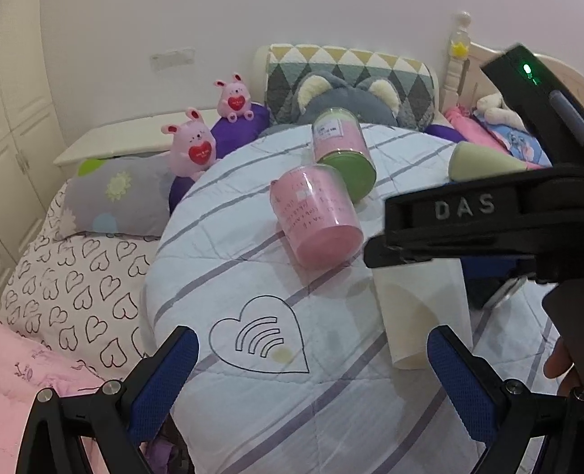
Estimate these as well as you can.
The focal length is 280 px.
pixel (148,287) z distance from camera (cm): 22.5
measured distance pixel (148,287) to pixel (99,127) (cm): 162.5
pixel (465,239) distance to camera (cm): 8.0
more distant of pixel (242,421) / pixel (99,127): pixel (99,127)
